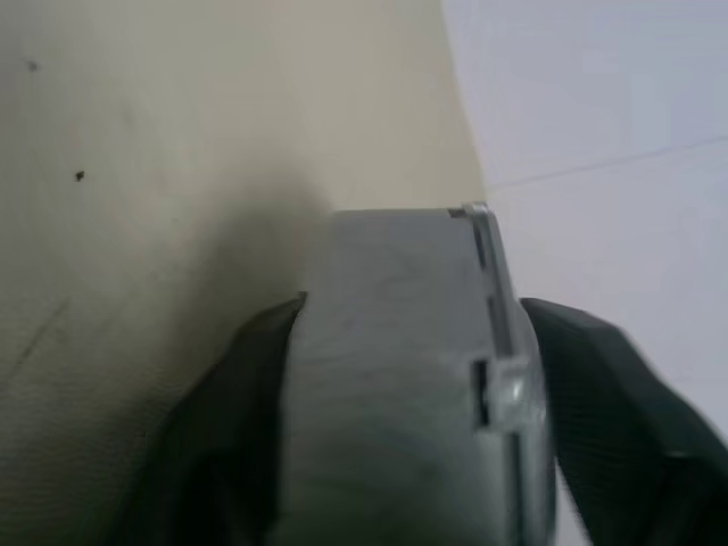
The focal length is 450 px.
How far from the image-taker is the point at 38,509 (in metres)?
0.063

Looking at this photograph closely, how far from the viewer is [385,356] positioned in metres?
0.067

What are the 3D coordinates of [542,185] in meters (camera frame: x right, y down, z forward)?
(0.212, -0.103, 0.528)

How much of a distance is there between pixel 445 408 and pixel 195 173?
7.0 centimetres

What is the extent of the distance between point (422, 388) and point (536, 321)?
0.032m

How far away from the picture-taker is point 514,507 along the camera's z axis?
60 millimetres

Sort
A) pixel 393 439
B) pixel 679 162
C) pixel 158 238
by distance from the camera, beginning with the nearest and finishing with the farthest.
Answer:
pixel 393 439 → pixel 158 238 → pixel 679 162

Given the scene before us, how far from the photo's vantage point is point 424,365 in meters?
0.064

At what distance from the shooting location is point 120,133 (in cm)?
8.0

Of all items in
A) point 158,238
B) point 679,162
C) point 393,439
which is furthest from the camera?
point 679,162

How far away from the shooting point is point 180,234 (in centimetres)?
8.8

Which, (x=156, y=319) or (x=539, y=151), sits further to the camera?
(x=539, y=151)

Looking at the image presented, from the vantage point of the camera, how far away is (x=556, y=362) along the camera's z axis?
7.7 centimetres

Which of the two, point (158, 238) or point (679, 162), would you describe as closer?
point (158, 238)

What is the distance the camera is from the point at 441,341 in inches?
2.64

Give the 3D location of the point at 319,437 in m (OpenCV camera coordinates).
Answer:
(-0.006, 0.023, 0.062)

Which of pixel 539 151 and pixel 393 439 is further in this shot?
pixel 539 151

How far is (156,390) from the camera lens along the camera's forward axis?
0.077 m

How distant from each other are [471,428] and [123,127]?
0.260ft

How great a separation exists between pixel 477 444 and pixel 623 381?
0.025m

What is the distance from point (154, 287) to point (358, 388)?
0.043m

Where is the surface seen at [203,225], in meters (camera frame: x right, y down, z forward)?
(-0.034, -0.010, 0.093)

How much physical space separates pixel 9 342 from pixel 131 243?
0.080 feet
